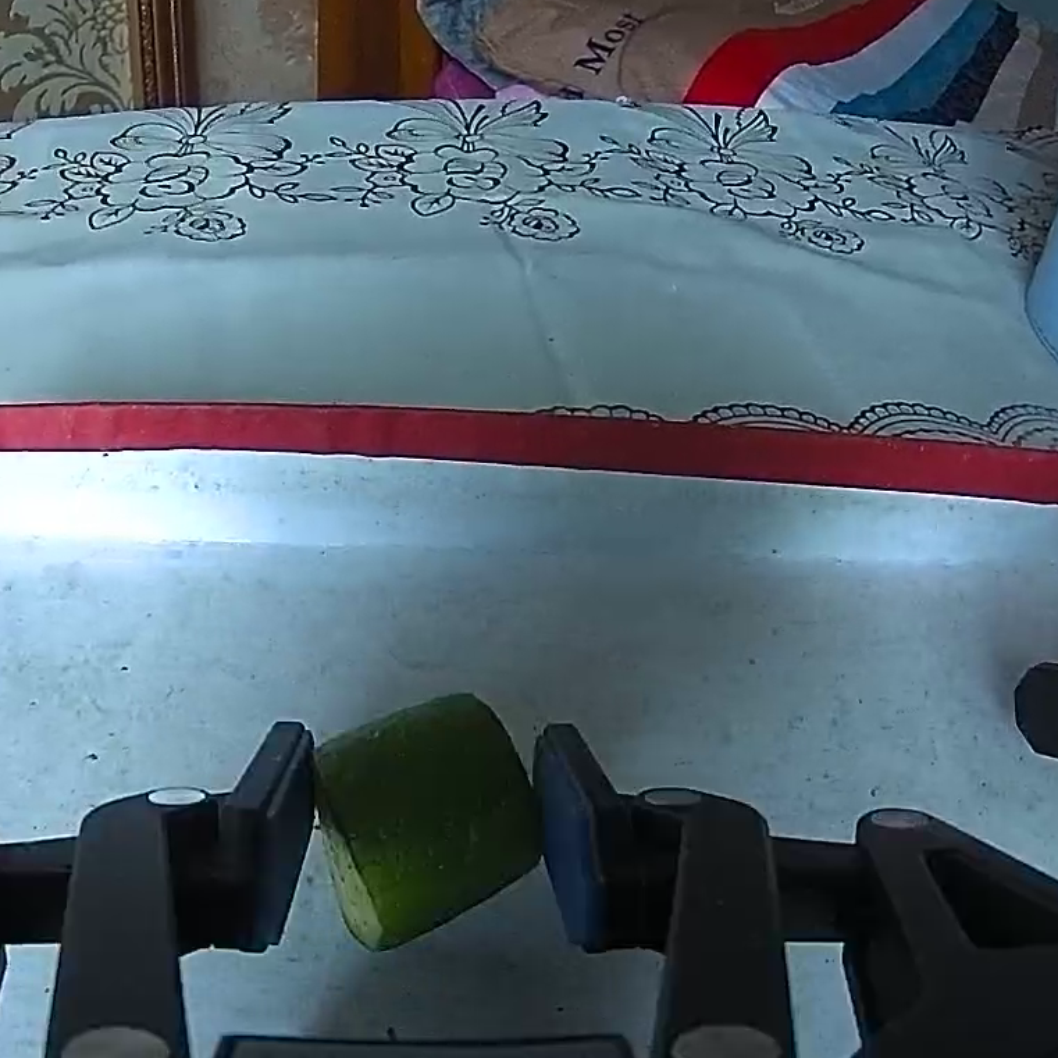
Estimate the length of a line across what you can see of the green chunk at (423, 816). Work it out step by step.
Real span ≈ 3.0 cm
Opposite edges: (385, 718), (461, 912)
Span in the image = √((461 − 385)² + (912 − 718)²) = 208 px
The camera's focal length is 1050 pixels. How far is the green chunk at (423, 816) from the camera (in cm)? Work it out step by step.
Depth = focal length × real span ÷ span in the image = 1050 × 3.0 ÷ 208 = 15.1 cm
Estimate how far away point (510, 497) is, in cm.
23.0
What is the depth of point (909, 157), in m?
0.478
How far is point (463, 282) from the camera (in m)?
0.339
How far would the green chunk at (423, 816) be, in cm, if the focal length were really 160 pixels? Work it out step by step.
Depth = focal length × real span ÷ span in the image = 160 × 3.0 ÷ 208 = 2.3 cm
